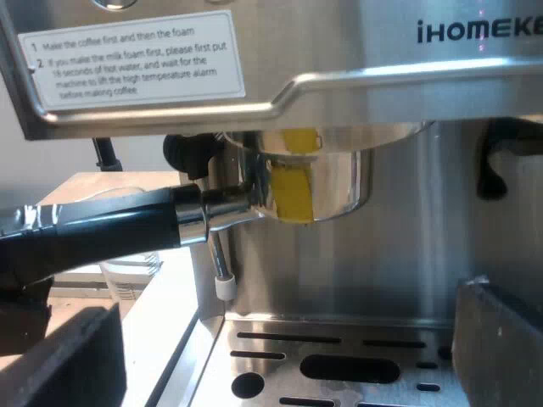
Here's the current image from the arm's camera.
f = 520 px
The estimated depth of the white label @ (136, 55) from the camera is 16 cm.
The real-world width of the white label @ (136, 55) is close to 3 cm.
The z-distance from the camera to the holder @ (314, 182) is 22 cm.
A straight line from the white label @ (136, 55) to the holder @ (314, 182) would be 9 cm long.
